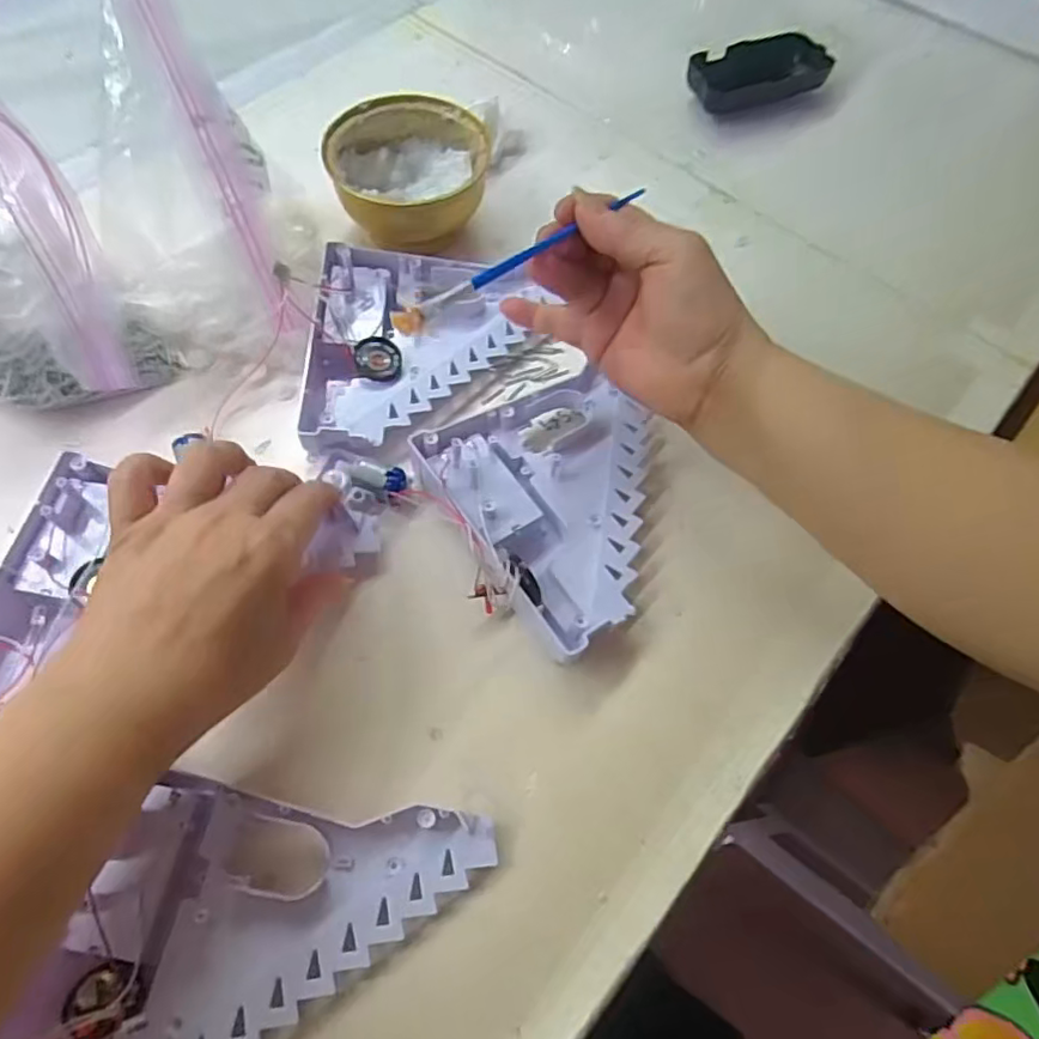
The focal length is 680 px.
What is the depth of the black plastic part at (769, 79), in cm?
52.6
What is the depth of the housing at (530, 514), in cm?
35.0
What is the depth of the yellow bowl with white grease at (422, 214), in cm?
43.5
